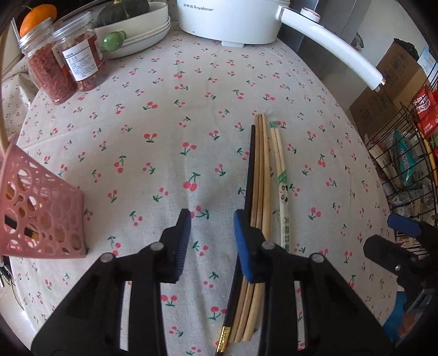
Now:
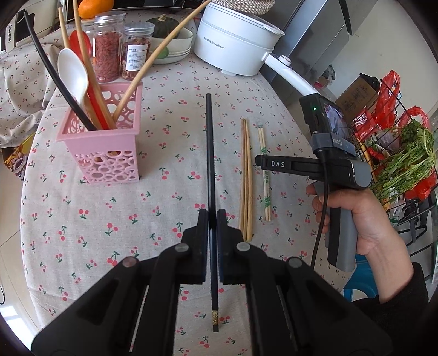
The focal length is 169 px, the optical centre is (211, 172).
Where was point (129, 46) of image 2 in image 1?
[64, 53]
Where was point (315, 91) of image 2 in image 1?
[363, 58]
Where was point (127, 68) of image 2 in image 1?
[76, 77]
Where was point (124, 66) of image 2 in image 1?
[73, 76]
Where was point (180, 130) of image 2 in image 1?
[140, 161]
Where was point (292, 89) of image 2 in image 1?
[323, 59]
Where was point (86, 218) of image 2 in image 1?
[52, 290]
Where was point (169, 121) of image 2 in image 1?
[124, 148]
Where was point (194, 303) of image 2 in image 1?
out of view
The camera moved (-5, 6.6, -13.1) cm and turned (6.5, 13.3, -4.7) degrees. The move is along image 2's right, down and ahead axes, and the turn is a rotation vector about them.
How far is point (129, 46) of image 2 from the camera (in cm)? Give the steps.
Match in image 1: (64, 53)
Lens distortion: too large to triangulate
Estimated depth ~ 21.2 cm
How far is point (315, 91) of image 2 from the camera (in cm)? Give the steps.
Match in image 1: (363, 58)
Lens distortion: too large to triangulate
Estimated depth ~ 33.1 cm
